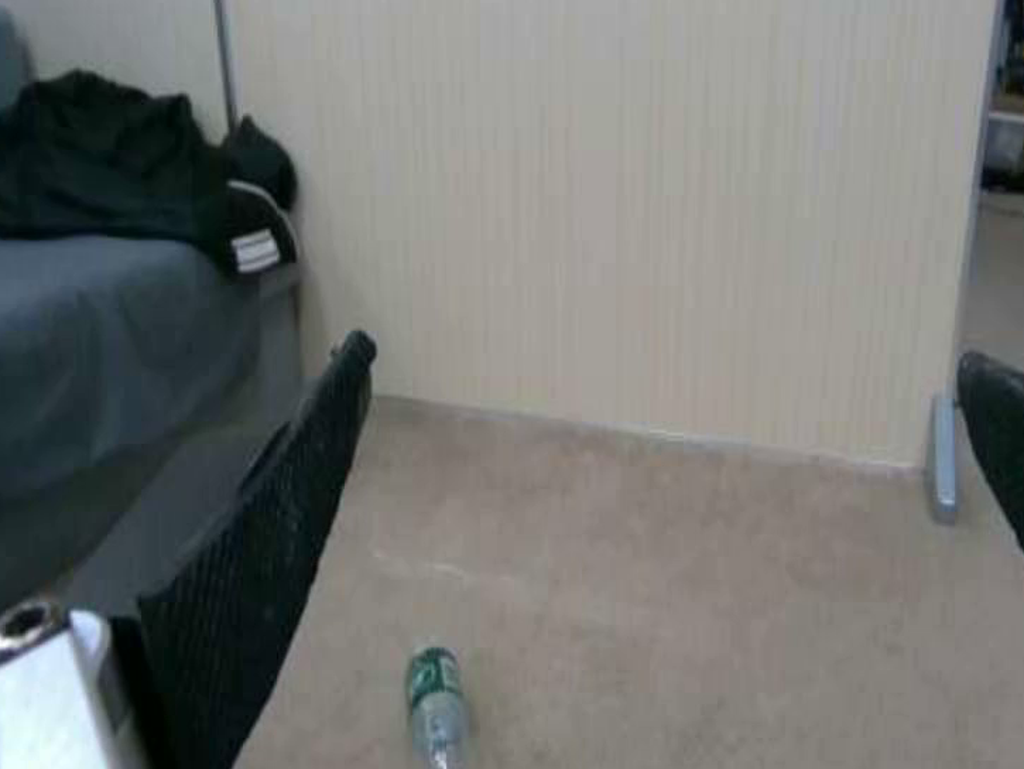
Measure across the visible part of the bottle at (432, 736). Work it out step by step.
Real size ≈ 5.3 cm
Endpoints: (412, 738), (467, 733)
Size in pixels = √((467 − 412)² + (738 − 733)²) = 55 px
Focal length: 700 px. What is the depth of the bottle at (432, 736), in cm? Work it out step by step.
Depth = focal length × real size ÷ size in pixels = 700 × 5.3 ÷ 55 = 67.5 cm
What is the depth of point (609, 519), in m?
1.058
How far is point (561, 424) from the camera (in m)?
1.304
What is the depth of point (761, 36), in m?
1.081
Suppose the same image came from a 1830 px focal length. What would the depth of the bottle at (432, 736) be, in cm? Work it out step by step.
Depth = focal length × real size ÷ size in pixels = 1830 × 5.3 ÷ 55 = 176.3 cm
